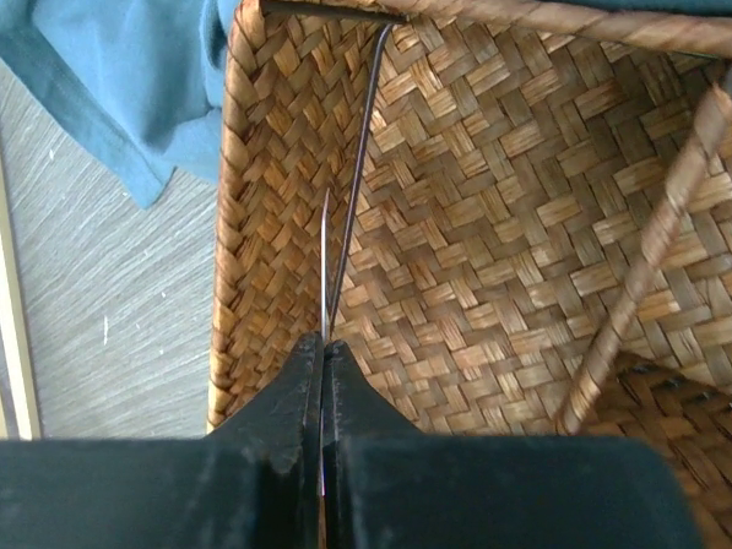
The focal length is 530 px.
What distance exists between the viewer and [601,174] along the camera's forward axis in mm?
171

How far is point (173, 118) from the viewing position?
0.22 metres

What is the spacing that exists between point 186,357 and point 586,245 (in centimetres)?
23.7

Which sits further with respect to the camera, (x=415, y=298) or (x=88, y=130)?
(x=88, y=130)

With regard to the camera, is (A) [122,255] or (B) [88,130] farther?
(A) [122,255]

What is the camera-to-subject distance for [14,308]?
0.41 metres

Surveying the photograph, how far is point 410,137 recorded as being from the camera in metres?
0.20

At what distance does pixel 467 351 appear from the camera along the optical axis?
0.706 ft

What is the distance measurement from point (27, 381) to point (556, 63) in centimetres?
47.2

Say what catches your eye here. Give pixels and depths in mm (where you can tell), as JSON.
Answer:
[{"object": "thin credit card", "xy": [324, 261]}, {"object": "woven basket", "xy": [508, 206], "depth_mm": 190}]

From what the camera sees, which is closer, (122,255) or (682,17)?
(682,17)

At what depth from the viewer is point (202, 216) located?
0.27 metres

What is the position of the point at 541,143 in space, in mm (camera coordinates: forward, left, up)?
(177, -57, 43)

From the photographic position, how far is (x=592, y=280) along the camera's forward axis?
18.2 cm

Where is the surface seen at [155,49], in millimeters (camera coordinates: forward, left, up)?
(217, 88, 94)

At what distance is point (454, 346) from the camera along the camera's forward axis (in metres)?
0.22

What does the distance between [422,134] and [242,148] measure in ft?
0.25

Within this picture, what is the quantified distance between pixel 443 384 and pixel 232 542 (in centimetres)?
20.0
